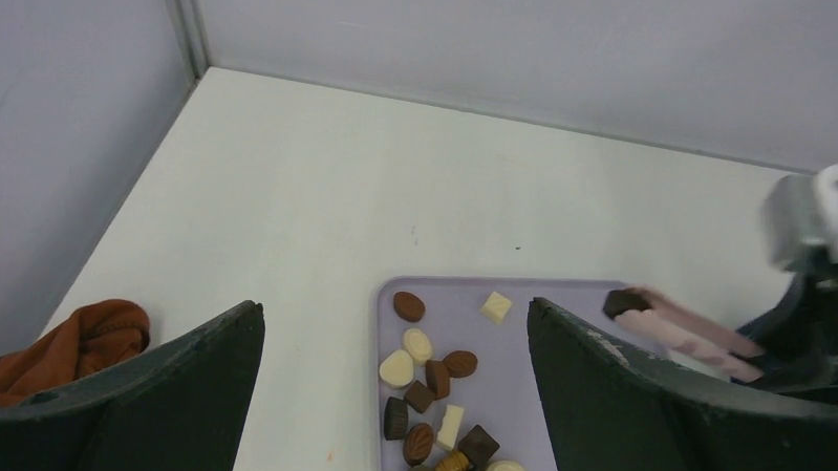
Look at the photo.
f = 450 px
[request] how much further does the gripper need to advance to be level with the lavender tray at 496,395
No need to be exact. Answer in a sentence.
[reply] The lavender tray lies ahead of the gripper tips, along the gripper axis, by 86mm.
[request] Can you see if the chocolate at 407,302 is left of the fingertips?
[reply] No.
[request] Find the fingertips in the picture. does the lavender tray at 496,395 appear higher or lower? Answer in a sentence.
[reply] The lavender tray at 496,395 is lower in the picture.
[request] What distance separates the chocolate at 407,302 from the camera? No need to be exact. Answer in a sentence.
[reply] From the lens, the chocolate at 407,302 is about 459mm away.
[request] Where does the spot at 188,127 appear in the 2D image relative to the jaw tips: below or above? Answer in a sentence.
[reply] In the 2D image, the spot at 188,127 is above the jaw tips.
